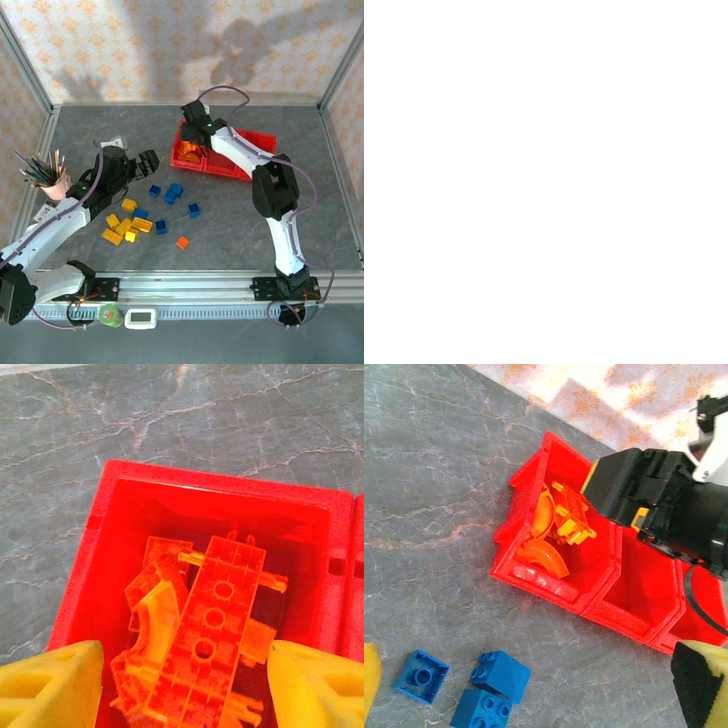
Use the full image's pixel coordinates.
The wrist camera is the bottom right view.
The tabletop @ (394, 477) sits 29.8 cm from the camera.
In this photo, of the spot at pixel (368, 386) and the spot at pixel (695, 415), the one closer to the camera is the spot at pixel (695, 415).
The tabletop @ (394, 477) and the spot at pixel (459, 534) are 8.8 cm apart.
Straight-line distance, the spot at pixel (695, 415) to the spot at pixel (698, 596): 33.2 cm.
Between the spot at pixel (493, 492) and the spot at pixel (382, 651), the distance is 21.8 cm.
Between the spot at pixel (368, 386) and the spot at pixel (513, 639), the distance is 32.4 cm.
